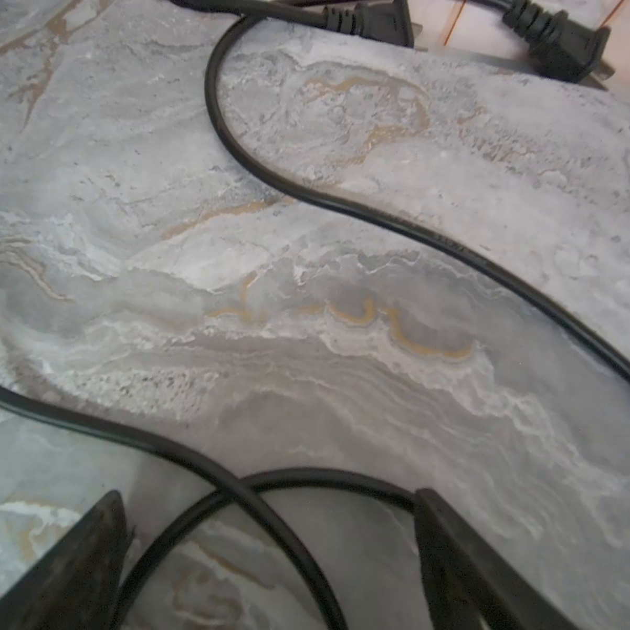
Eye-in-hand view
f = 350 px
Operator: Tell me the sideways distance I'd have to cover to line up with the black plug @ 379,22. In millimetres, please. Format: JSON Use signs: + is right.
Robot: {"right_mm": 47}
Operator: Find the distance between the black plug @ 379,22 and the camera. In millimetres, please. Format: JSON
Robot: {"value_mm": 161}
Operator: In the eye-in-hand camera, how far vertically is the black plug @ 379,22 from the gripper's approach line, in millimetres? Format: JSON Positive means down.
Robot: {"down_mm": -126}
